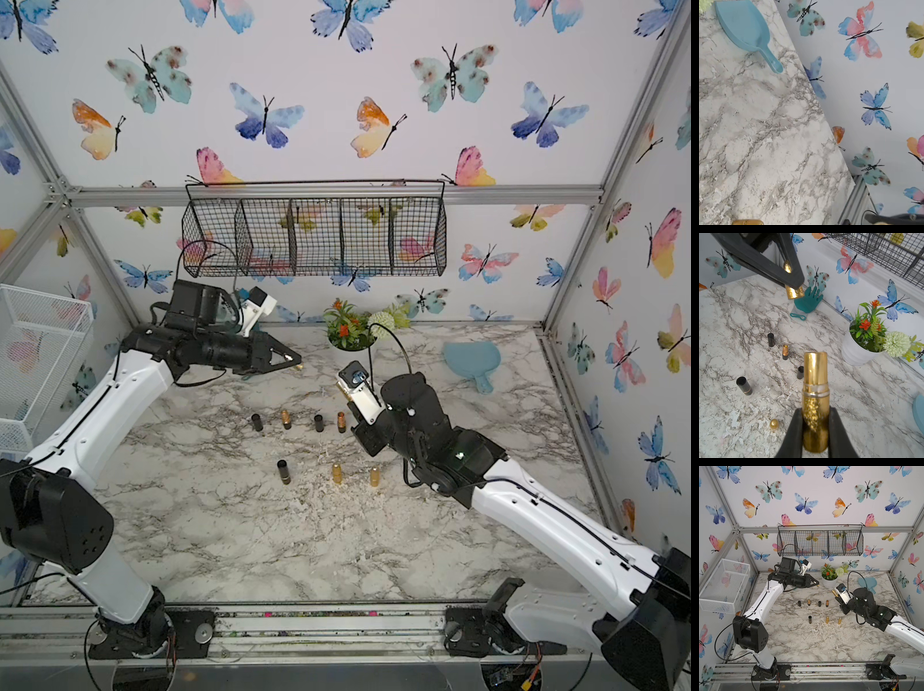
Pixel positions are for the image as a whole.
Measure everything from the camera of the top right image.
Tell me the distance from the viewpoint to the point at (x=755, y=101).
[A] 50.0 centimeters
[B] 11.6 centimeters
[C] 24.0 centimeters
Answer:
A
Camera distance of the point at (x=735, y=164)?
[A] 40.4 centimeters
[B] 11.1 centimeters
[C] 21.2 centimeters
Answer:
A
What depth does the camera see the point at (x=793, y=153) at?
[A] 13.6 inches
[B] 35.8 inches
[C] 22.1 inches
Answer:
C
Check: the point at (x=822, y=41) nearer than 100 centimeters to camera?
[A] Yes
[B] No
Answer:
A
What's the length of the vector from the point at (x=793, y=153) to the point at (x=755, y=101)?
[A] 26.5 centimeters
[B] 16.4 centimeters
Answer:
B
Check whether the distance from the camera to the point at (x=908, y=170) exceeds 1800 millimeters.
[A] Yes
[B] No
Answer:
B
